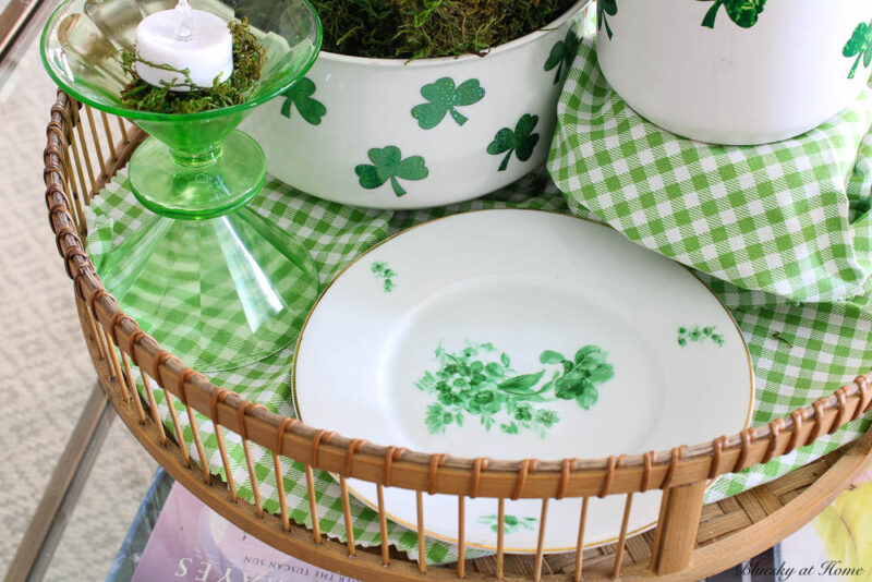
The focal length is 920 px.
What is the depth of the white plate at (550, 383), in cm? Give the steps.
Edges: (290, 383), (753, 380)
Physical span ≈ 24.7 cm
Span in pixels = √((753 − 290)² + (383 − 380)²) = 463 px
Depth = focal length × physical span ÷ span in pixels = 920 × 24.7 ÷ 463 = 49.1 cm
